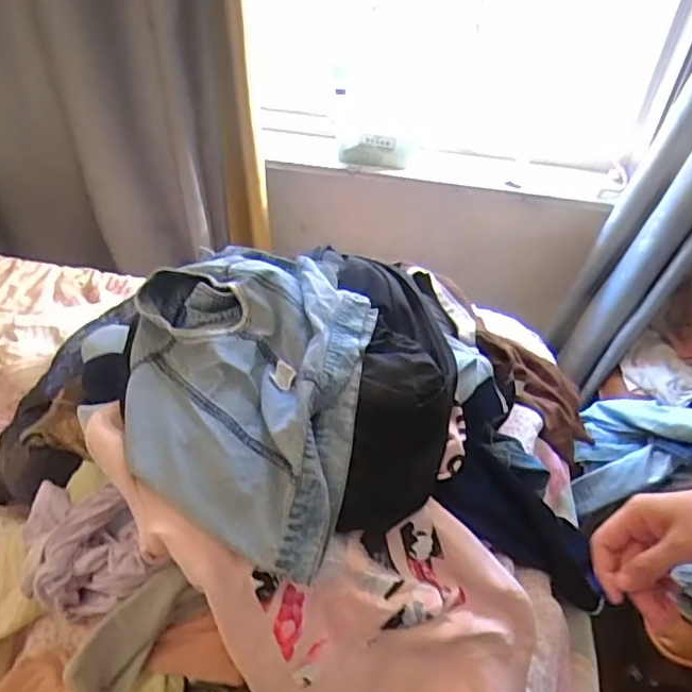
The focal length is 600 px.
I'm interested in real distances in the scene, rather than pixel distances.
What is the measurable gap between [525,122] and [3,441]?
135.0 centimetres

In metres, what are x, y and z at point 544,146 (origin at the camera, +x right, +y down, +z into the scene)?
(0.531, -0.534, 1.595)

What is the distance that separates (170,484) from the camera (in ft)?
1.874

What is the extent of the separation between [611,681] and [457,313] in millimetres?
955

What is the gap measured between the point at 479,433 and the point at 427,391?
0.626ft

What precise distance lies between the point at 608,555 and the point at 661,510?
5.6 centimetres

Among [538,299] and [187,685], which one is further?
[538,299]

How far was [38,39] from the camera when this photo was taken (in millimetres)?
1308

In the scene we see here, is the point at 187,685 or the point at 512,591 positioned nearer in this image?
the point at 187,685

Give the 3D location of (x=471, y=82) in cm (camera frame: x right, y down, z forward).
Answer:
(28.2, -59.2, 134.2)

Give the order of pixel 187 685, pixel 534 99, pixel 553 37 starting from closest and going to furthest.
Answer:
pixel 187 685
pixel 553 37
pixel 534 99

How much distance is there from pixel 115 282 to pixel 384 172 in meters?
0.713

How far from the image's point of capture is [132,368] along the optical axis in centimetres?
66.7

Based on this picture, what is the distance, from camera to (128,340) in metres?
0.764

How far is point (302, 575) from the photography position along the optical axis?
0.529 metres

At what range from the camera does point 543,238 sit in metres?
1.563

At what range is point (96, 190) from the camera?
1455 millimetres

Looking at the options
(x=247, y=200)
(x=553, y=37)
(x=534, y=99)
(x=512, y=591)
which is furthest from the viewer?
(x=247, y=200)

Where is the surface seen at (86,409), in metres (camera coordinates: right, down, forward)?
(-0.292, 0.072, 0.683)

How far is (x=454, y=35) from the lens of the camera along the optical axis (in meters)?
1.166

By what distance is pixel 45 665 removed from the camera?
643 mm

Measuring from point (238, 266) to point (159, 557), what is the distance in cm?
33.6

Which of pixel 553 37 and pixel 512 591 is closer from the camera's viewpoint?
pixel 512 591
